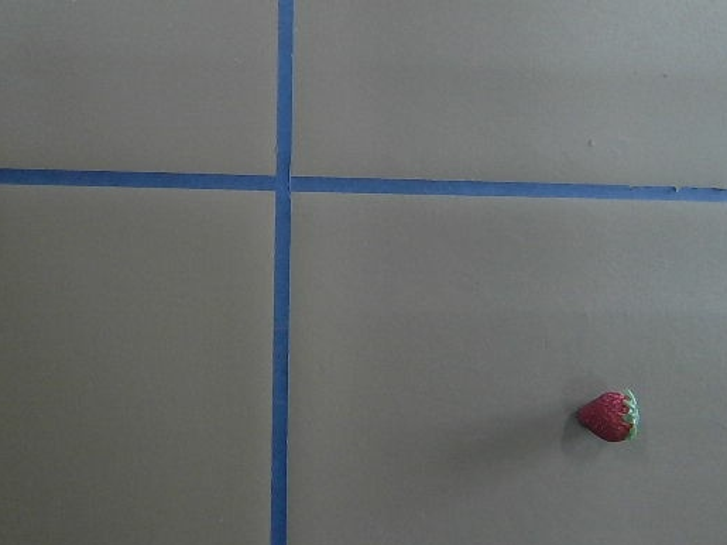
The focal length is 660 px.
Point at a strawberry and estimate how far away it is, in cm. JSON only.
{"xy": [610, 415], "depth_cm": 41.0}
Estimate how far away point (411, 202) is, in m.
0.433
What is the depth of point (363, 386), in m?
0.425
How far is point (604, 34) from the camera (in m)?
0.449
